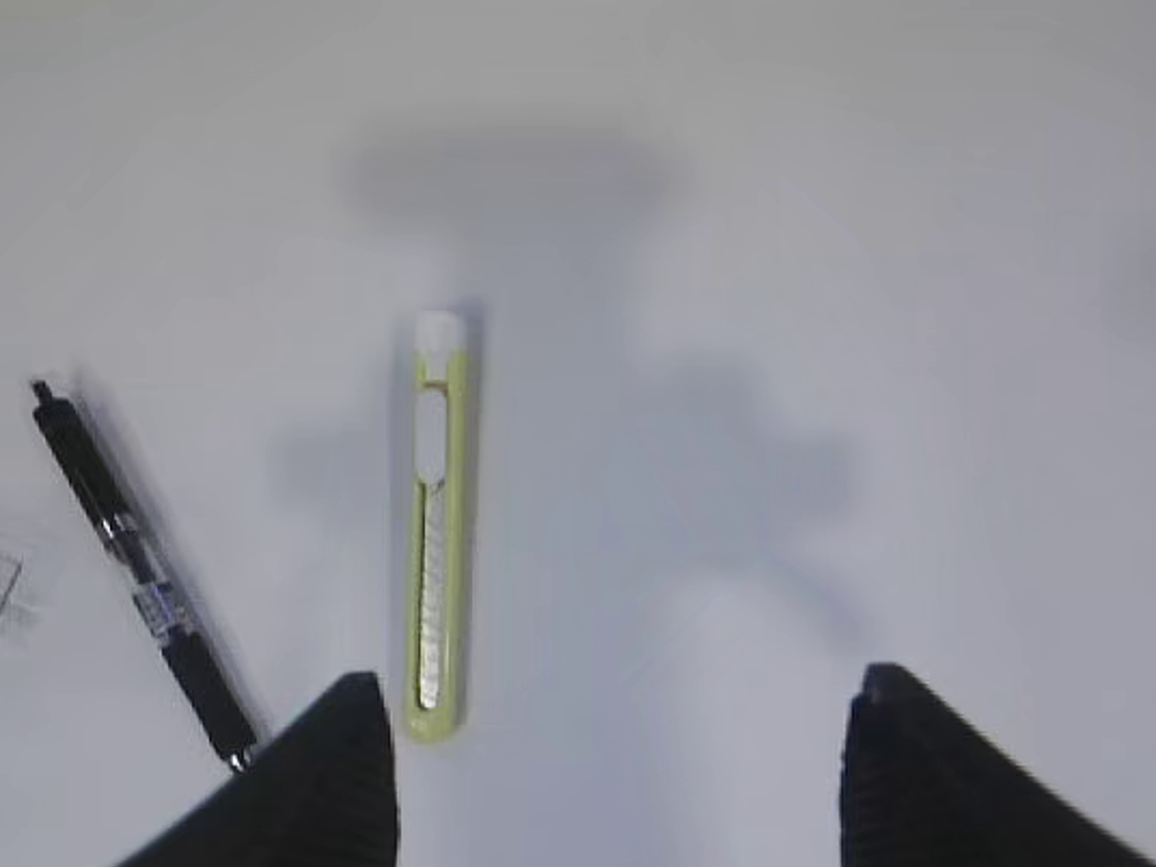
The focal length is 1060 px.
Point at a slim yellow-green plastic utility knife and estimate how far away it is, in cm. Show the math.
Location: (438, 555)
Opposite edges: (433, 741), (445, 312)
Apparent size = √((445 − 433)² + (741 − 312)²) = 429 px
Real size ≈ 12.4 cm
Depth = focal length × real size / apparent size = 1060 × 12.4 / 429 = 30.6 cm
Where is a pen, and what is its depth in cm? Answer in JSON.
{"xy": [167, 613], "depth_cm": 31.0}
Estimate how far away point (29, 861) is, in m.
0.321
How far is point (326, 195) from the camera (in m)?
0.332
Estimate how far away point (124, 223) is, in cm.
34.1
